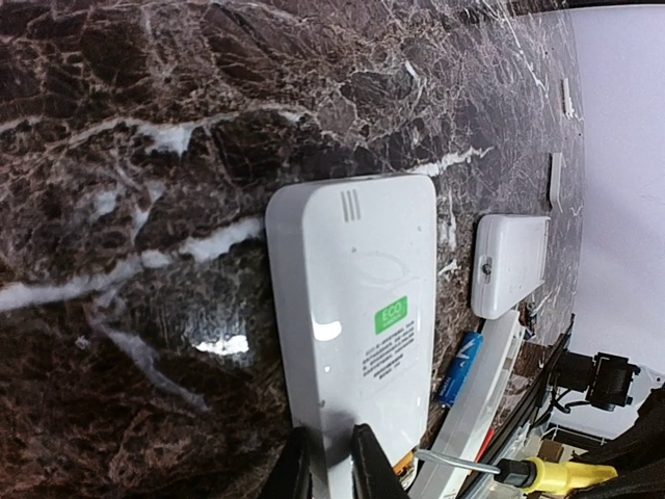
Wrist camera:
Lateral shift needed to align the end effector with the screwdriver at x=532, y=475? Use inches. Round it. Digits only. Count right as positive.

4

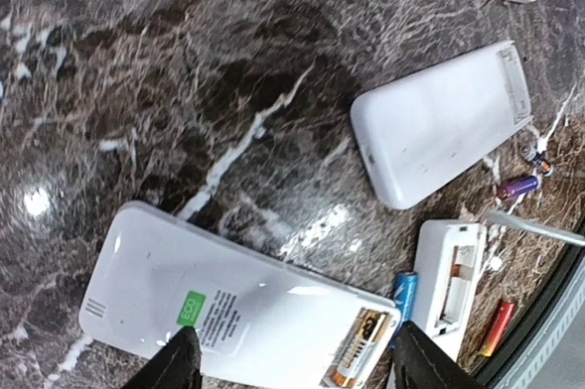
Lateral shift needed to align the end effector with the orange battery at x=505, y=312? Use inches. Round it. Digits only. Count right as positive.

6

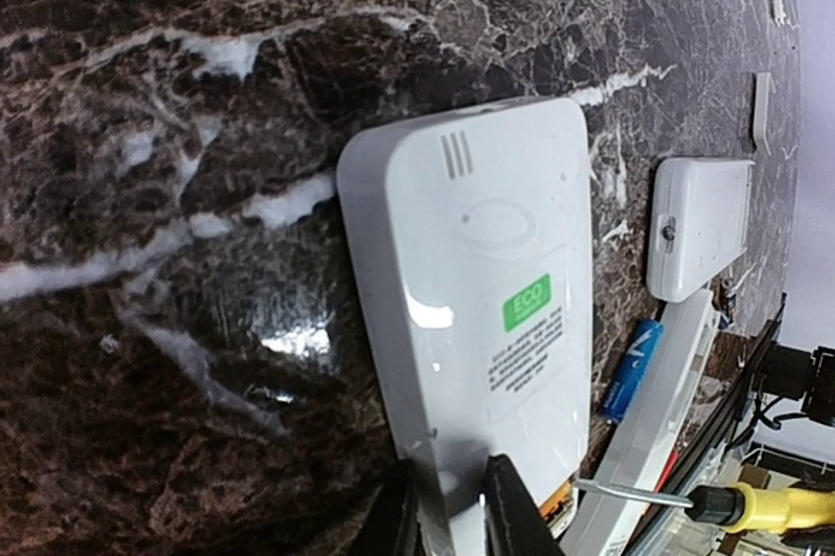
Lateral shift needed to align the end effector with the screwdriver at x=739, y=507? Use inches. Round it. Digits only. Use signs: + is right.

4

